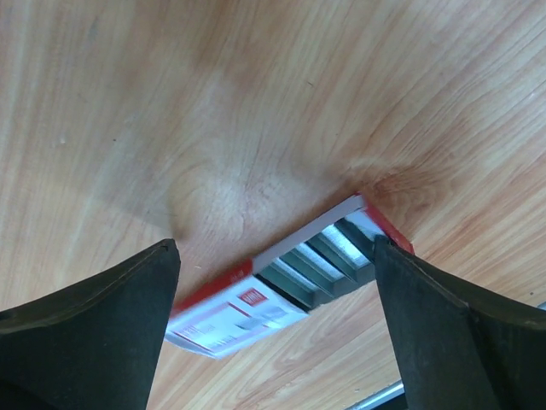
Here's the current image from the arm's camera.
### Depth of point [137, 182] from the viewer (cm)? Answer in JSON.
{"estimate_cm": 13.6}

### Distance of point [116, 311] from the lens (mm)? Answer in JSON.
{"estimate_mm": 93}

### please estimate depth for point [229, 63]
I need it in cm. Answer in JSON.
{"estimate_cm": 10.6}

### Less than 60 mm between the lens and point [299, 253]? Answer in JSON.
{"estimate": false}

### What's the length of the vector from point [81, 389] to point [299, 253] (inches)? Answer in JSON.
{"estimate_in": 3.5}

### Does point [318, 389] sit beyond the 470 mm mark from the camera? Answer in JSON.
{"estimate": false}

